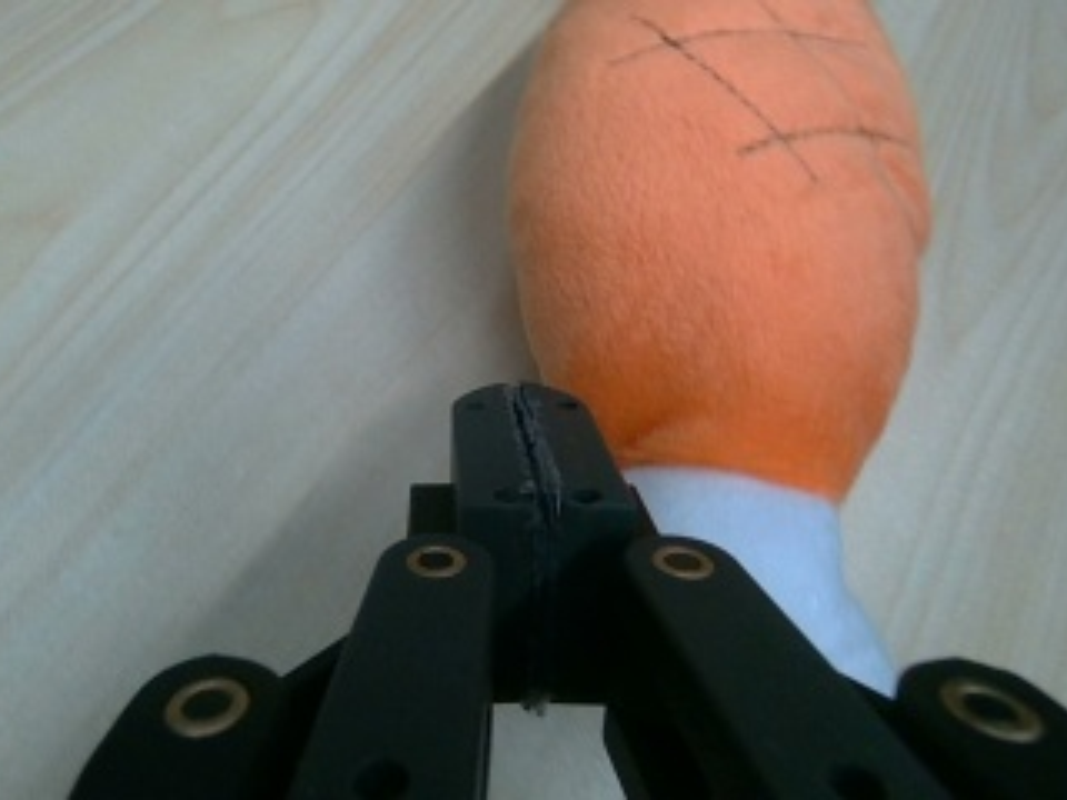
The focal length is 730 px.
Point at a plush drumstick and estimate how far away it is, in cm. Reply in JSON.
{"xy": [721, 215], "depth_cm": 12.0}
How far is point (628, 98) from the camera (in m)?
0.12
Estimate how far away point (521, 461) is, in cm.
8.8
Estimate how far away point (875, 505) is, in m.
0.15
